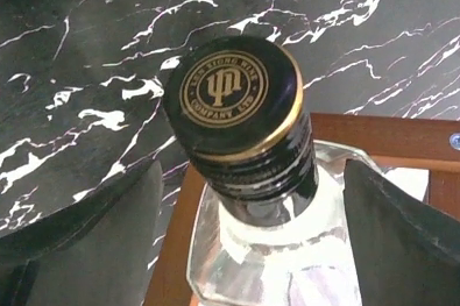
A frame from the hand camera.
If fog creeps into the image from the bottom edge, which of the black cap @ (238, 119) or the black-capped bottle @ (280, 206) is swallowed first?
the black-capped bottle
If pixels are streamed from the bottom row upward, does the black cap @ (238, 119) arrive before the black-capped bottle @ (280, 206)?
no
